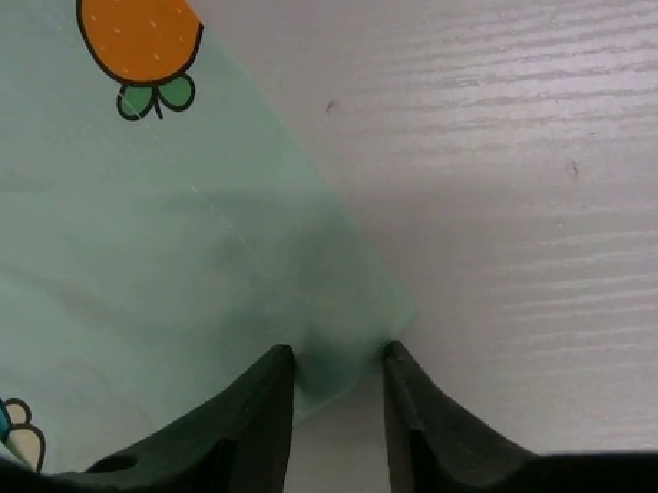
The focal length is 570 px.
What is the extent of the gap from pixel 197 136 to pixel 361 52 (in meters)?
0.049

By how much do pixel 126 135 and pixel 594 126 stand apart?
12.3 cm

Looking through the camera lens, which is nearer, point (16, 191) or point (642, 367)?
point (642, 367)

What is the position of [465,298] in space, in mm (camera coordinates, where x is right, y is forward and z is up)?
(36, 147, -14)

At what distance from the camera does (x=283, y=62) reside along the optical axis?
5.89 inches

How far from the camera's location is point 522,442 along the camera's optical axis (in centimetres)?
14.9

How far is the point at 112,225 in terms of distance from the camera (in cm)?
16.5

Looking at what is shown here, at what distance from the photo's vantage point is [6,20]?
0.164m

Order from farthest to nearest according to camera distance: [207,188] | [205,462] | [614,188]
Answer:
[207,188]
[614,188]
[205,462]

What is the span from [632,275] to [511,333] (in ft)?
0.110

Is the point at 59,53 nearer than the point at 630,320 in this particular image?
No

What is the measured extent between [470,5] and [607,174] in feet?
0.174

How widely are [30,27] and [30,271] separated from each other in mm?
69

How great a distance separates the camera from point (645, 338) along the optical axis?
0.140 meters

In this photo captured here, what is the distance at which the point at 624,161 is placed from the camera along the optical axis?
0.446ft

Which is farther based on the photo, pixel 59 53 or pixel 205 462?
pixel 59 53

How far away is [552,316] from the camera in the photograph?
143 millimetres

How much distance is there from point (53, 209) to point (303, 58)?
0.278 feet

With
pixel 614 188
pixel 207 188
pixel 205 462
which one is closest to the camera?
pixel 205 462

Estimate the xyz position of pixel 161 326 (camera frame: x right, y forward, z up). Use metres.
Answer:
(-0.049, 0.166, -0.023)

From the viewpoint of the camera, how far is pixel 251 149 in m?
0.154

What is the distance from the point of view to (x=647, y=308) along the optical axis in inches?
5.46

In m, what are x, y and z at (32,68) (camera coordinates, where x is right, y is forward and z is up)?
(-0.083, 0.164, 0.050)
